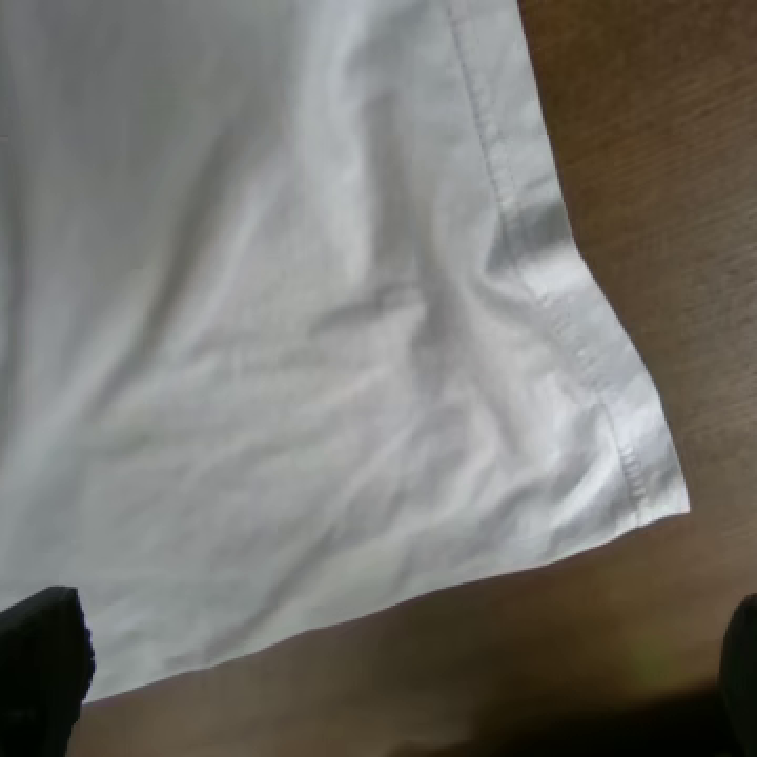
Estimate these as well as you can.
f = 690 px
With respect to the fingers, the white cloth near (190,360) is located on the left.
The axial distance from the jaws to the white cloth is 160 mm.
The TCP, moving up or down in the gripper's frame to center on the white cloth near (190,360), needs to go 29 mm down.
